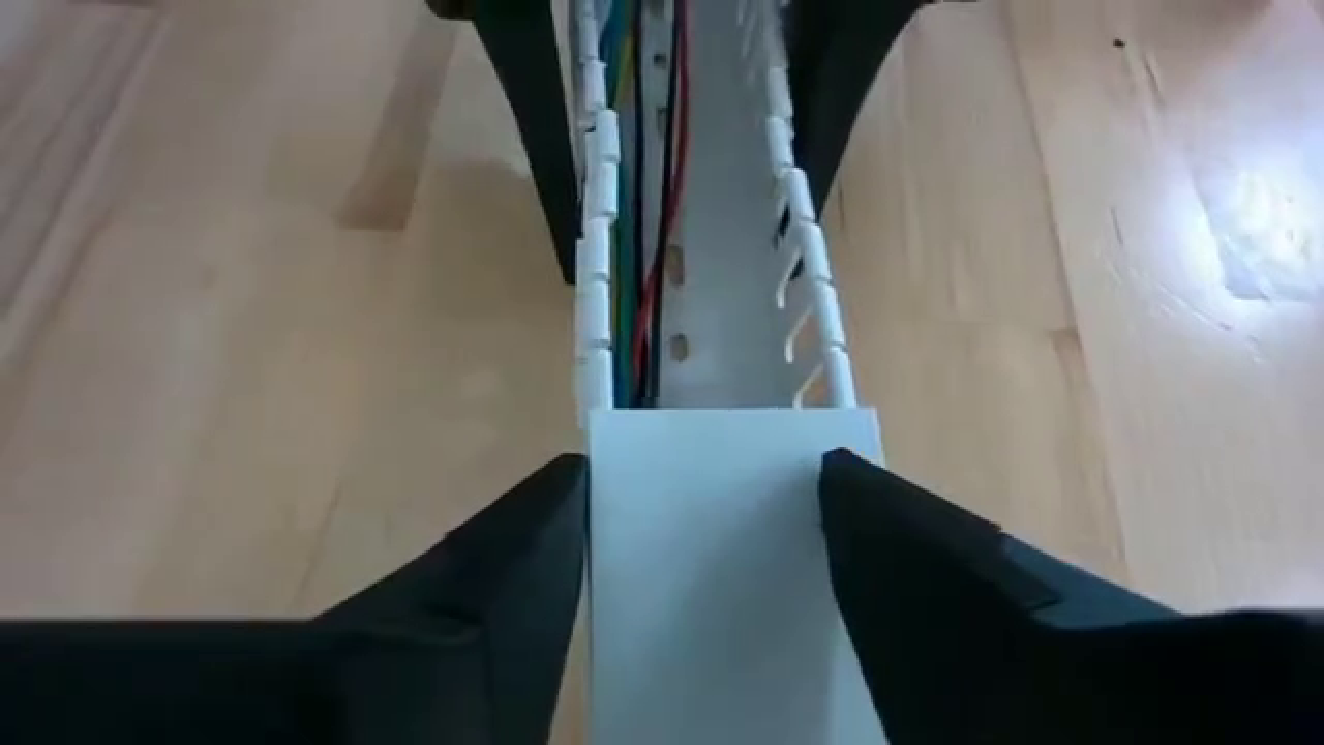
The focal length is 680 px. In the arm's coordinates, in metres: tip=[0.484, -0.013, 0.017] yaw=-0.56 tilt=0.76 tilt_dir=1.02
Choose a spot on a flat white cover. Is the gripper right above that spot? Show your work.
Flat white cover: pixel (725, 580)
Going straight down, the gripper lands at: (725, 489)
Error right in the image ~ 0.000 m
Error up in the image ~ -0.014 m
Image right, in the arm's axes = (cos(yaw), sin(yaw)) = (cos(-0.56), sin(-0.56)) = (0.847, -0.531)
Image up, in the arm's axes = (-sin(yaw), cos(yaw)) = (0.531, 0.847)
Move = error right * image right + error up * image up = 0.000 * (0.847, -0.531) + (-0.014) * (0.531, 0.847) = (-0.007, -0.012) m
Goal = tip + move = (0.484, -0.013) + (-0.007, -0.012) = (0.477, -0.025) m
Distance to move = sqrt((-0.007)**2 + (-0.012)**2) = 0.014 m
Lined up (within 0.02 m)? 0.014 < 0.02, so yes
